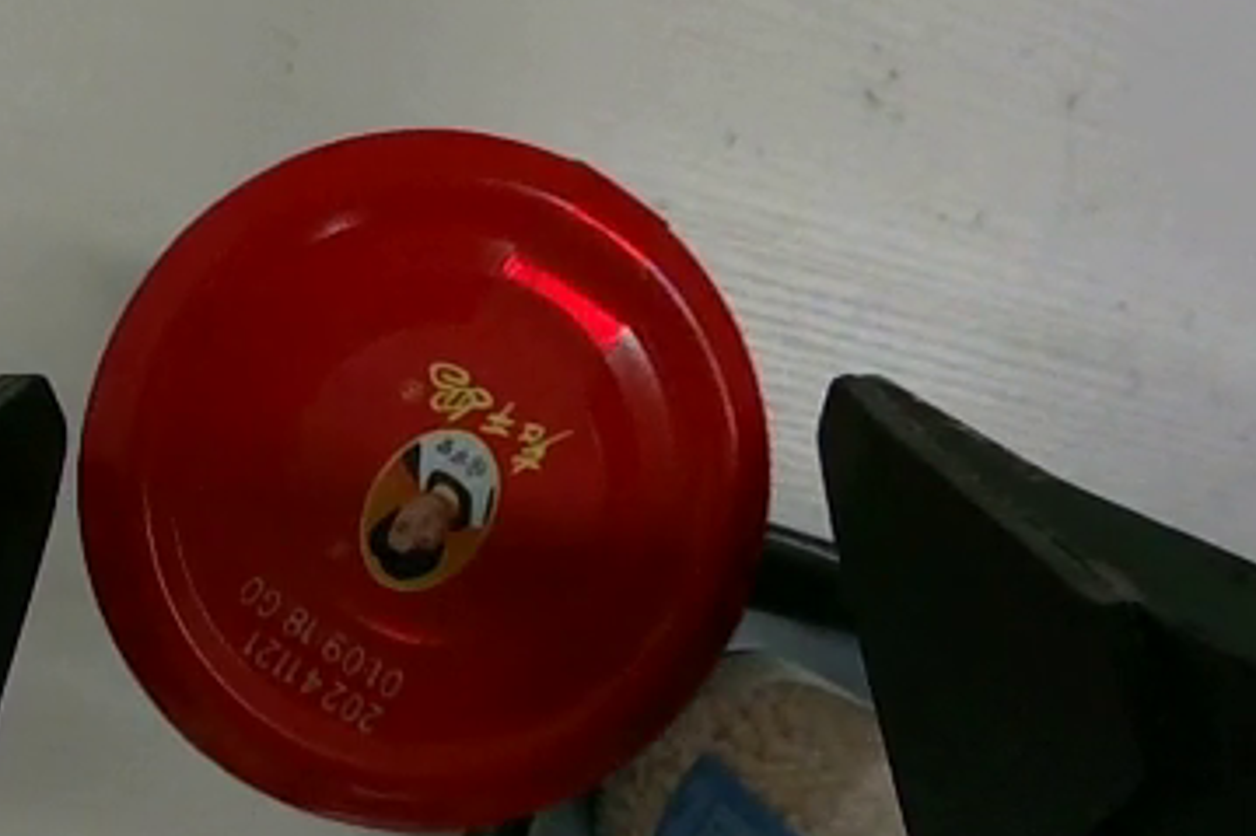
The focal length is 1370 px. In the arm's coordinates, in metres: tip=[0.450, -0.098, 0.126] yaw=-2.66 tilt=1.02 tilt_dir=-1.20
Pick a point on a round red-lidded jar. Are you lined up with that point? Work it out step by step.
Round red-lidded jar: at (421, 473)
Going straight down, the gripper lands at: (434, 409)
Error right in the picture ≈ -0.004 m
Error up in the picture ≈ -0.007 m
Picture right, in the arm's axes = (cos(yaw), sin(yaw)) = (cos(-2.66), sin(-2.66)) = (-0.886, -0.463)
Picture up, in the arm's axes = (-sin(yaw), cos(yaw)) = (0.463, -0.886)
Move = error right × picture right + error up × picture up = -0.004 × (-0.886, -0.463) + (-0.007) × (0.463, -0.886) = (0.000, 0.008) m
Goal = tip + move = (0.450, -0.098) + (0.000, 0.008) = (0.450, -0.090) m
Length of the move = √(0.000² + 0.008²) = 0.008 m
Lined up (within 0.02 m)? 0.008 < 0.02, so yes
